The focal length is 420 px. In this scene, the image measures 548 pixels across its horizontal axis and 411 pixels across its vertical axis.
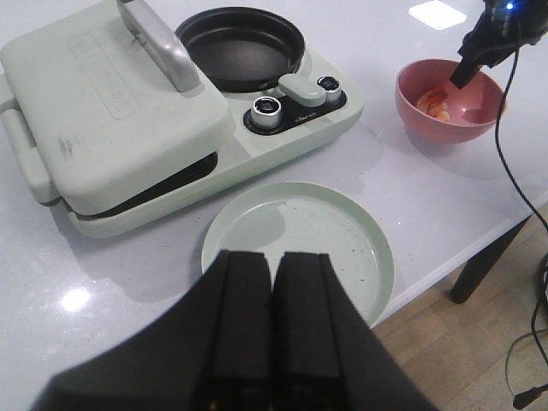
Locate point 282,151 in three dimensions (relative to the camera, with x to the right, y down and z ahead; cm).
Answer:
(0.9, -3.8, 45.1)

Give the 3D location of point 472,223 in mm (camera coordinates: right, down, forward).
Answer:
(218, 40, 466)

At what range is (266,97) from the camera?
18.09 inches

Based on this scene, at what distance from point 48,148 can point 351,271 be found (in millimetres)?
300

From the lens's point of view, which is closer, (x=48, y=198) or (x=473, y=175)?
(x=48, y=198)

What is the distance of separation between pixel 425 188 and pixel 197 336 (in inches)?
18.13

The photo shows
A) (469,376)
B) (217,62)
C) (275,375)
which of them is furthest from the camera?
(469,376)

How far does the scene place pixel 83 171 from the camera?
35.0cm

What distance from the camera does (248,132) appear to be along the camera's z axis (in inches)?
17.77

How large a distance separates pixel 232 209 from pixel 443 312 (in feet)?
3.245

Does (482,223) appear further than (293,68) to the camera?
No

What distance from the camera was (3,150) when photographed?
49.4 centimetres

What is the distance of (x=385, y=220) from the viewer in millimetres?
462

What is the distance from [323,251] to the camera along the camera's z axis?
42.6 cm

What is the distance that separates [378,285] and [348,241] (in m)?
0.055

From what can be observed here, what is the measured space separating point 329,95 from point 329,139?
0.050 meters

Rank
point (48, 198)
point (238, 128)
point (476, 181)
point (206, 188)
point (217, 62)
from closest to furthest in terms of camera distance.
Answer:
point (48, 198) → point (206, 188) → point (238, 128) → point (476, 181) → point (217, 62)

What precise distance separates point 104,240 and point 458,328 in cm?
107.4

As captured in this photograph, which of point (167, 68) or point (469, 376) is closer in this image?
point (167, 68)

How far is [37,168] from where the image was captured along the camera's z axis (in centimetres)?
36.8

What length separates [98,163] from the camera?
0.353 metres

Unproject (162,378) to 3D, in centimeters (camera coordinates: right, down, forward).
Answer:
(-1.7, 2.9, 6.4)

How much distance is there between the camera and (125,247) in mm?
421
